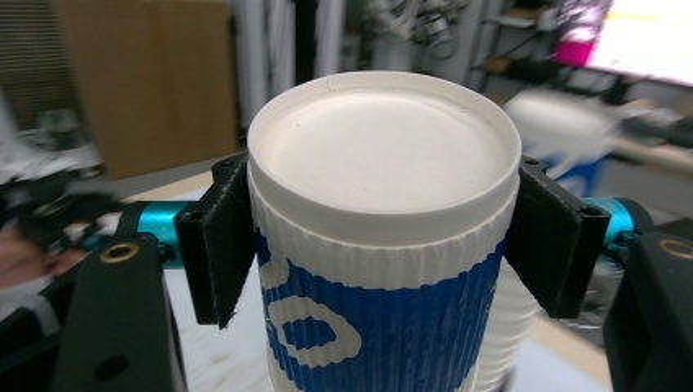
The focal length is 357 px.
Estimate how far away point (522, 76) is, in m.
2.822
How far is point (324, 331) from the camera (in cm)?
7.9
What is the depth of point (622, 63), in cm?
138.8
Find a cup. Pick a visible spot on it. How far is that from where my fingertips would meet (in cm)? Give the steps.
Where the fingertips would meet: pixel (375, 216), depth ≈ 11.2 cm
Cup: pixel (384, 270), depth ≈ 6.8 cm
Forward = object depth - fingertip depth = 6.8 - 11.2 = -4.4 cm
Right of the fingertips ≈ -0.2 cm
Down from the fingertips ≈ 0.8 cm
Distance = √(forward² + right² + down²) = √((-4.4)² + (-0.2)² + 0.8²) = 4.5 cm
